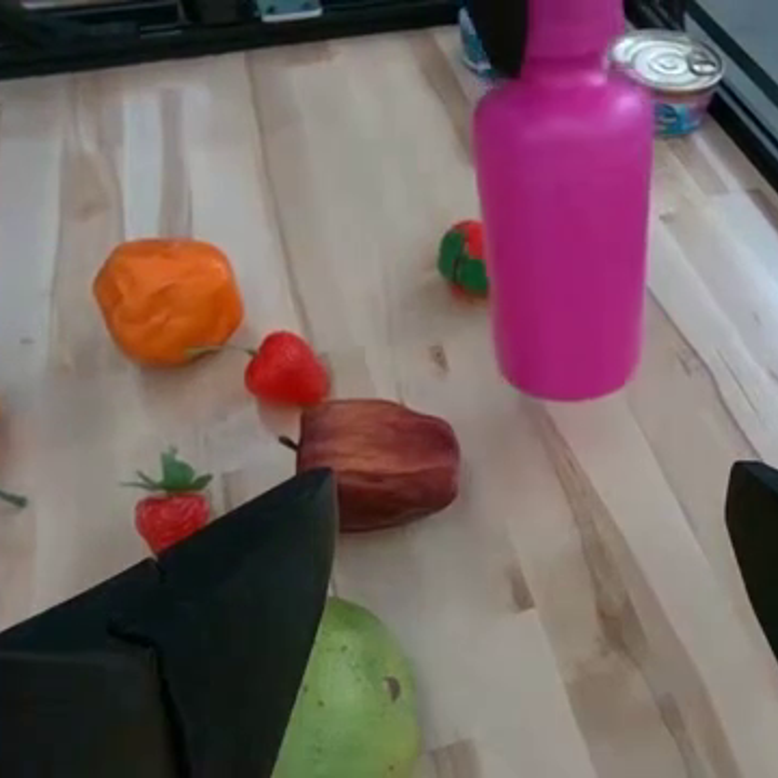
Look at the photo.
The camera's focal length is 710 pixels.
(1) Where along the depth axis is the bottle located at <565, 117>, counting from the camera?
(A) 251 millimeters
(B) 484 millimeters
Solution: A
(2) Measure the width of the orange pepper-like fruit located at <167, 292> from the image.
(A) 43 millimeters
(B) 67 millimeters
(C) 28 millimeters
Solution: B
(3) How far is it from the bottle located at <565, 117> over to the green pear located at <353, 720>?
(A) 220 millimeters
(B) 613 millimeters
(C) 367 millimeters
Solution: A
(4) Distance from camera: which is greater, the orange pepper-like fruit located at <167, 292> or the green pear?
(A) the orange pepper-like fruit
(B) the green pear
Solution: A
